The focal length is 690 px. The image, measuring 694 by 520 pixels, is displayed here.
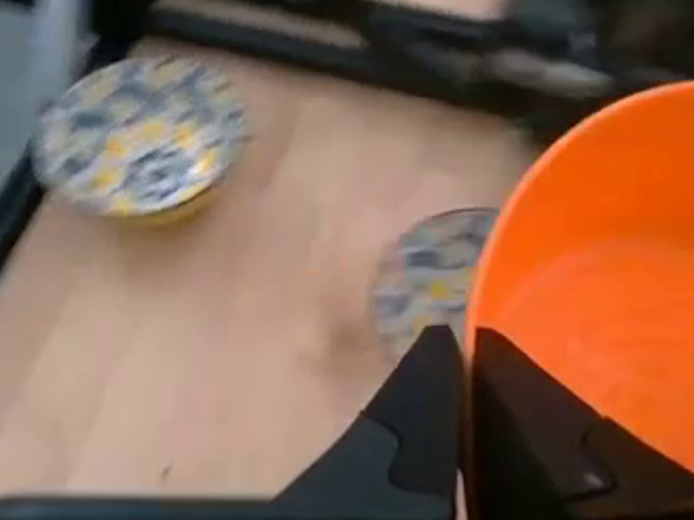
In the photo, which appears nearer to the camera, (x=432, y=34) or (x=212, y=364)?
(x=212, y=364)

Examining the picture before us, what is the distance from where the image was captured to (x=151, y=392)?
0.409 m

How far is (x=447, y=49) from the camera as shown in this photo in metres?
0.502

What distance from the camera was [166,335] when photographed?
16.79 inches

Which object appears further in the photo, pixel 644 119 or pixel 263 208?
pixel 263 208

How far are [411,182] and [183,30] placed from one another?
217 mm

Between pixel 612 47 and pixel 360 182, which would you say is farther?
pixel 360 182

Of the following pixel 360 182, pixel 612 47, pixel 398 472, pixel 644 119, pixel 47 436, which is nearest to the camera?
pixel 398 472

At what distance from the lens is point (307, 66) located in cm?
52.0

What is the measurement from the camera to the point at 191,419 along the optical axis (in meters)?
0.402

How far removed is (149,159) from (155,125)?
0.077 feet

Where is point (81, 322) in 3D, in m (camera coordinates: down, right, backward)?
(0.038, -0.162, -0.431)

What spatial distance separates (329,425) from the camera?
1.312 feet

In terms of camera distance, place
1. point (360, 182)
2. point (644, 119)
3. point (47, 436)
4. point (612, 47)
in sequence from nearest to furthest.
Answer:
1. point (644, 119)
2. point (612, 47)
3. point (47, 436)
4. point (360, 182)

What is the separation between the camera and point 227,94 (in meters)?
0.459

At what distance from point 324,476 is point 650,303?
11.0cm

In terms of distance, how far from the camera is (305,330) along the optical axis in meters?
0.428

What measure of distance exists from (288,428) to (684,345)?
11.31 inches

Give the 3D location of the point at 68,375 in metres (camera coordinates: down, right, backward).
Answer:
(0.068, -0.163, -0.415)

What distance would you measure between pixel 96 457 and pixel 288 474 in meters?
0.108

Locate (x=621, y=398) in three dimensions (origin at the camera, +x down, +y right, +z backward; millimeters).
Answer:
(29, 58, -140)

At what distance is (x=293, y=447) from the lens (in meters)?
0.394

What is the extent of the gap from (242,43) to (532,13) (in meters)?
0.219
